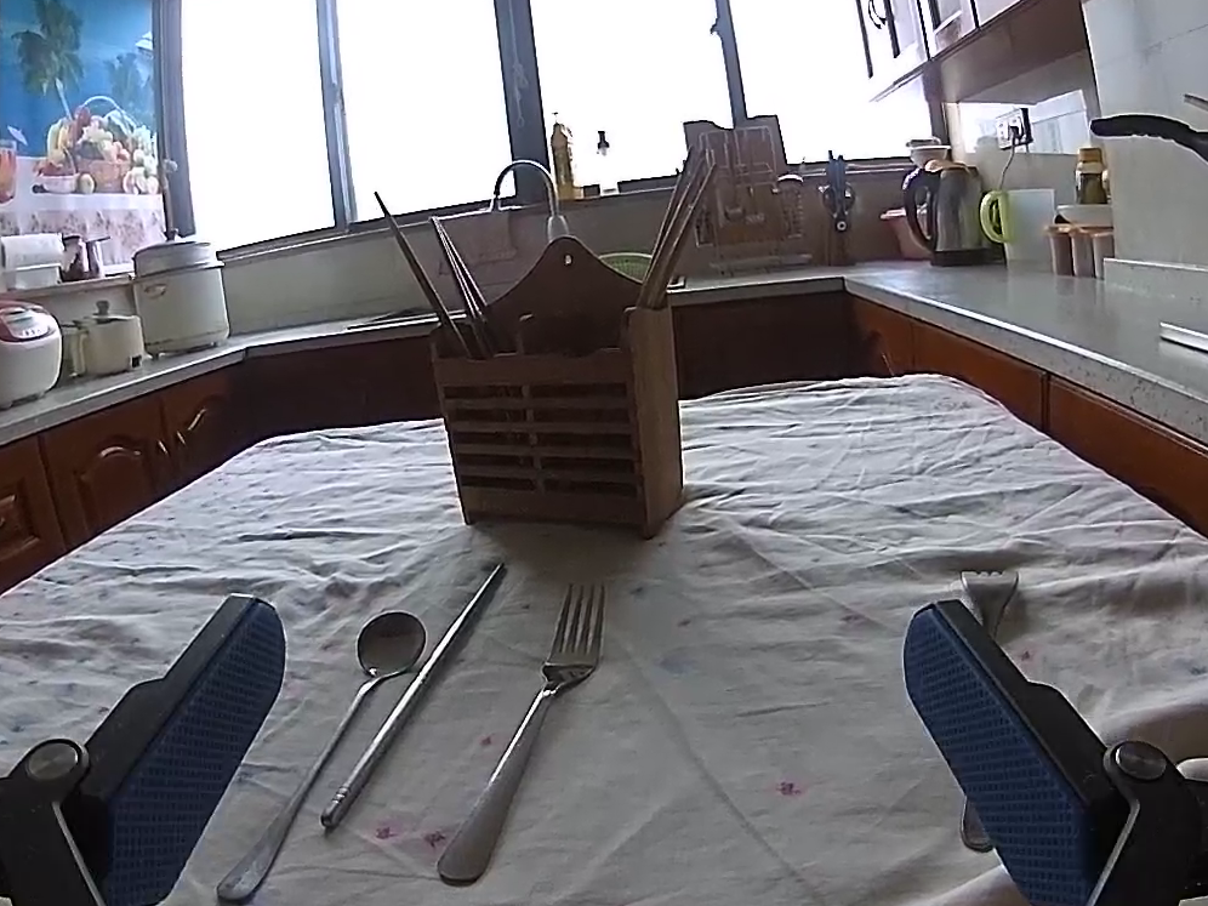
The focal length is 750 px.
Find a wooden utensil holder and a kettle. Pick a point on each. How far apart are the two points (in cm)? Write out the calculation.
Wooden utensil holder: pixel (550, 436), depth: about 47.4 cm
Kettle: pixel (940, 195), depth: about 152.3 cm
Offset across the image: about 93.9 cm
Depth offset = 152.3 - 47.4 = 104.9 cm
Straight-line distance = sqrt(offset across the image^2 + depth offset^2) = sqrt(93.9^2 + 104.9^2) = 140.8 cm
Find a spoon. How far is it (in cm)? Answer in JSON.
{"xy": [394, 639], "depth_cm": 32.8}
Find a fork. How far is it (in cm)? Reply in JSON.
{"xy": [576, 639], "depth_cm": 33.6}
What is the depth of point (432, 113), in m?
2.35
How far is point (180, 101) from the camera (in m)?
2.38
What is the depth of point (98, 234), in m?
2.02
